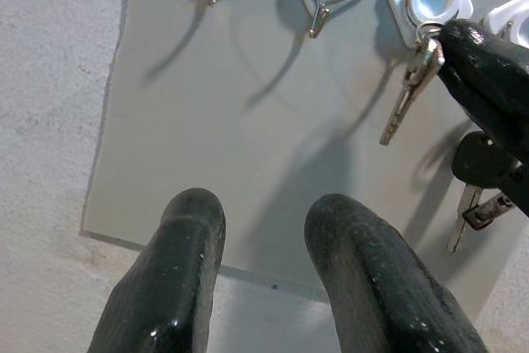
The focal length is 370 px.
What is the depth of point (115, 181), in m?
0.247
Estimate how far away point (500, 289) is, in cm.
27.1
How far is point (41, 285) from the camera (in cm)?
27.1
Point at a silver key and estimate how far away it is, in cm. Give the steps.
Position in the image: (470, 197)
Endpoints: (451, 252), (475, 186)
Span in the image = √((475 - 451)² + (252 - 186)²) = 70 px
Real span ≈ 4.4 cm
Depth = focal length × real span / span in the image = 370 × 4.4 / 70 = 23.3 cm
